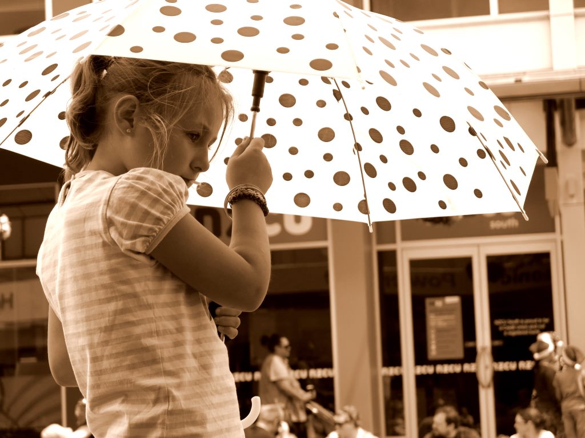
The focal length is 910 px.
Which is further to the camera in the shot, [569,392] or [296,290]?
[296,290]

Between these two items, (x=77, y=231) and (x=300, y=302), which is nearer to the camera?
(x=77, y=231)

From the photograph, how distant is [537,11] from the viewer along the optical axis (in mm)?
11188

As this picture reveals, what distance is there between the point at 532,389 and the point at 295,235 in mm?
3504

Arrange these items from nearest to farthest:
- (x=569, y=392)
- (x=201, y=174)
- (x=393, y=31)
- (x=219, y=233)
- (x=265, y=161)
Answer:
(x=265, y=161)
(x=393, y=31)
(x=201, y=174)
(x=569, y=392)
(x=219, y=233)

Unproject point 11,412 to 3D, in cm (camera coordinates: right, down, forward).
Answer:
(-354, 243, 1145)

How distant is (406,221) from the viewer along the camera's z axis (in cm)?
1208

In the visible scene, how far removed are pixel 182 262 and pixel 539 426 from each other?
7296mm

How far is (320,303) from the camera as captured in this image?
11.5 m

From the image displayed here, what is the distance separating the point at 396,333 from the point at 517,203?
938 centimetres

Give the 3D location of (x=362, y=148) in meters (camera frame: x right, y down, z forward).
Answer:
(0.22, -0.22, 2.81)

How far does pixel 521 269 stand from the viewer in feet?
37.8

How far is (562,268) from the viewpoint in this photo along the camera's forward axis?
11375 millimetres

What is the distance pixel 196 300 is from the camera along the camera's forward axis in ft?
4.98

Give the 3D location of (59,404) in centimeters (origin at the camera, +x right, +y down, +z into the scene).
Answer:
(-296, 235, 1153)

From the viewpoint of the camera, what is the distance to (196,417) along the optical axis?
57.6 inches

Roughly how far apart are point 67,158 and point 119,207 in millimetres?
360

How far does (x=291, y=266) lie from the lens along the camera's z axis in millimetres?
11562

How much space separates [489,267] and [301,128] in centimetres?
906

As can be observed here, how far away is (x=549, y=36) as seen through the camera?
36.4 ft

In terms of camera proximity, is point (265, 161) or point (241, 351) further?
point (241, 351)

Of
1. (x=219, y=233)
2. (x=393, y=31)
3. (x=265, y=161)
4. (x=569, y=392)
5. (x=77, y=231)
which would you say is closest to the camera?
(x=77, y=231)

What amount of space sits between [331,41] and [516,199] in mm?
855
